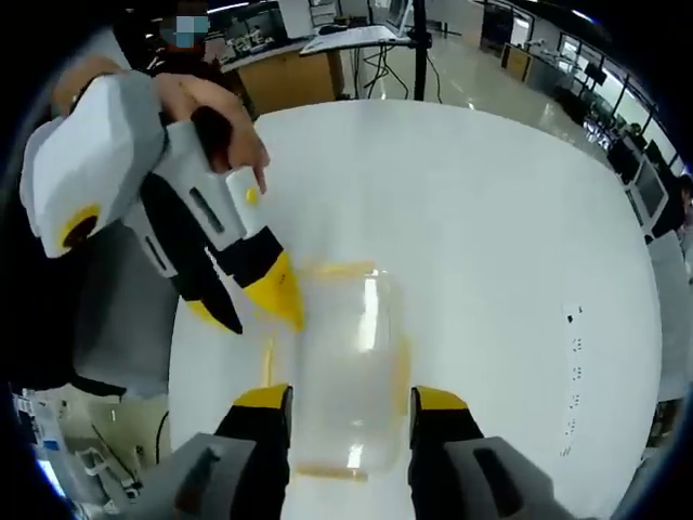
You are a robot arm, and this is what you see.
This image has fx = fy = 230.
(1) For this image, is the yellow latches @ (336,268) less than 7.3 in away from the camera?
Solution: nope
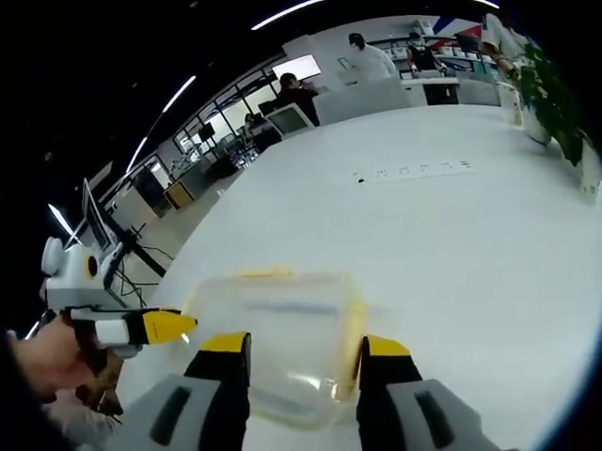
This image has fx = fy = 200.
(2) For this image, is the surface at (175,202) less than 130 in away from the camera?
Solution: nope
